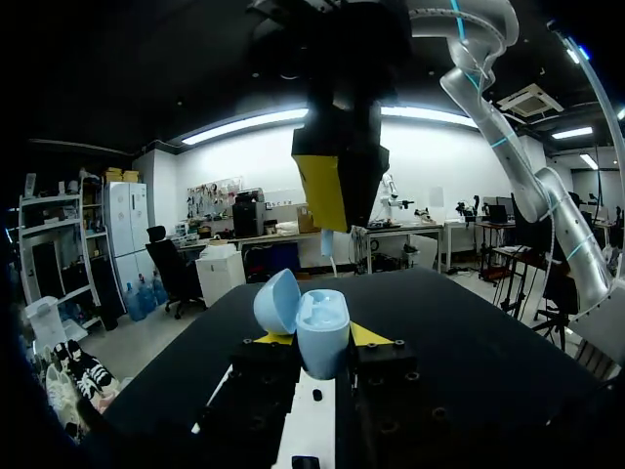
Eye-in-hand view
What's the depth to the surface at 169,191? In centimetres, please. Depth: 287.5 cm.
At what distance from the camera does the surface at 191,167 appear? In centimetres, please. The surface at 191,167 sits about 301.2 cm away.
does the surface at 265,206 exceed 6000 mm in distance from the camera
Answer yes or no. no
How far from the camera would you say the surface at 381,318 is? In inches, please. It's about 15.5 in away.
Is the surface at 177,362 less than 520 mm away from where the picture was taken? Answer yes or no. yes
